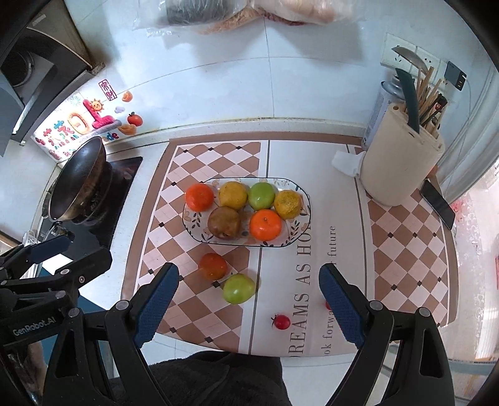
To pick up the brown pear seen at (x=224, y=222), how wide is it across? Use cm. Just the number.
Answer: 6.4
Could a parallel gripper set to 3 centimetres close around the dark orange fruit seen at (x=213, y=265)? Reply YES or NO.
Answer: NO
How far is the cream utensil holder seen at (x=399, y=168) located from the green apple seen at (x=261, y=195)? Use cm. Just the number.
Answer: 28.9
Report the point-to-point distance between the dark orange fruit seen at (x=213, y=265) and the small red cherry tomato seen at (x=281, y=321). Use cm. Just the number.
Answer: 16.0
